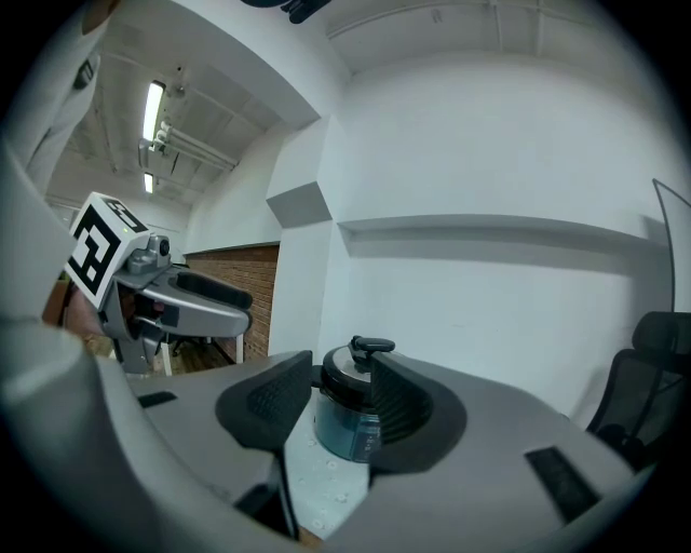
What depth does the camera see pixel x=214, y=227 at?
1.880 metres

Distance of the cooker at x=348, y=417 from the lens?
0.254 metres

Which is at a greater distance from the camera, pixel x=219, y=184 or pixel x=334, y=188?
pixel x=219, y=184

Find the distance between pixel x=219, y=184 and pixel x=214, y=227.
0.967 metres

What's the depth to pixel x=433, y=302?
0.673 metres

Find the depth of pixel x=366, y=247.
0.864 metres

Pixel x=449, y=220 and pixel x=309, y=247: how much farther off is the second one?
0.230 metres

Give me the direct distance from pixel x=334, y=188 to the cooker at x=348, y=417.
0.868 metres

